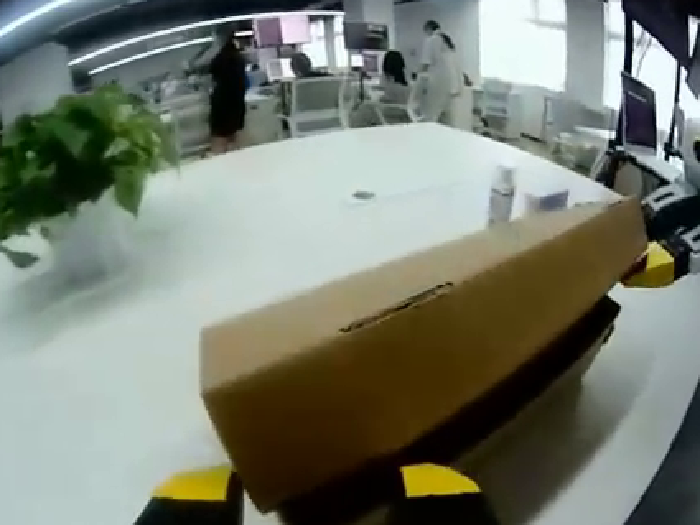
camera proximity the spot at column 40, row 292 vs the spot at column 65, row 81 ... spot at column 40, row 292
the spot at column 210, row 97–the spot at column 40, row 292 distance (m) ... 2.44
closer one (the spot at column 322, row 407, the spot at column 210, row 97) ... spot at column 322, row 407
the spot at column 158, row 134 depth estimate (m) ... 0.49
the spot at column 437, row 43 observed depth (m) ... 3.19
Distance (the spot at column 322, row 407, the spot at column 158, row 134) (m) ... 0.56
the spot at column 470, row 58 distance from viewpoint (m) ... 4.70
